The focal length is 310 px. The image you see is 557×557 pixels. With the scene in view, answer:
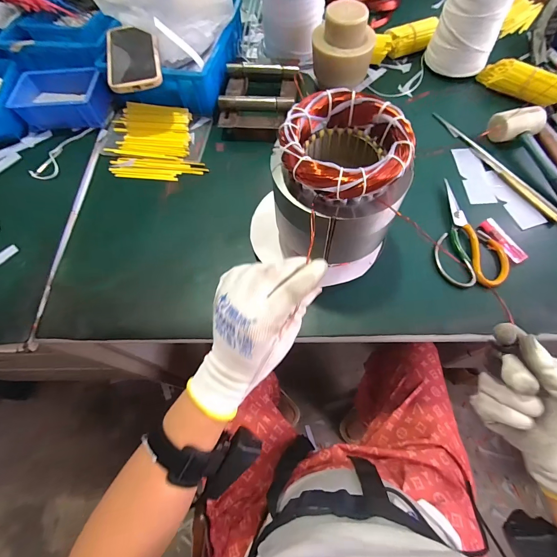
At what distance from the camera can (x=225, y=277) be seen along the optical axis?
29.4 centimetres

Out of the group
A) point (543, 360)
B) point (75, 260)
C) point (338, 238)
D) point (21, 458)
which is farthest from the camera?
point (21, 458)

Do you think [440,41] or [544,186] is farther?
[440,41]

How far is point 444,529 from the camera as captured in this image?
416 mm

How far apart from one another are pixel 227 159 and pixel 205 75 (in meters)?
0.141

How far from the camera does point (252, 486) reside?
0.508 metres

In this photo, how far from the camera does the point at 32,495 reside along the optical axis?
42.93 inches

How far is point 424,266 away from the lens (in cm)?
45.2

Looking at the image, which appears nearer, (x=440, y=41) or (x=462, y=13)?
(x=462, y=13)

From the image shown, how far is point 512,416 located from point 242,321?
0.828 ft

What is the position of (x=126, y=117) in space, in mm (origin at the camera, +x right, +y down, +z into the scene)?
(-279, -299, 587)

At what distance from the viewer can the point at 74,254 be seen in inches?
18.90

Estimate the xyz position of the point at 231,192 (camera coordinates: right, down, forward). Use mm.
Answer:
(-78, -145, 529)

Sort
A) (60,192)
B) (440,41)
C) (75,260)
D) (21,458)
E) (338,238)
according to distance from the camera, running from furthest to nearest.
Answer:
(21,458) → (440,41) → (60,192) → (75,260) → (338,238)

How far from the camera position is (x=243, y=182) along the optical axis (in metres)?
0.536

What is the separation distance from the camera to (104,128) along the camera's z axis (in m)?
0.584

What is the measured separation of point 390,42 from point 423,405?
28.11 inches

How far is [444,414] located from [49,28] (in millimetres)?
1047

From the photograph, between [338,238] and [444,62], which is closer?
[338,238]

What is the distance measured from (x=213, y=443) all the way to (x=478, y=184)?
0.551 meters

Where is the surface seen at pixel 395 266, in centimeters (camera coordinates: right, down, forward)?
(17.1, -1.8, 44.7)

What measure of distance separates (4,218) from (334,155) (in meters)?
0.527

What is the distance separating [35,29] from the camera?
60.8 cm
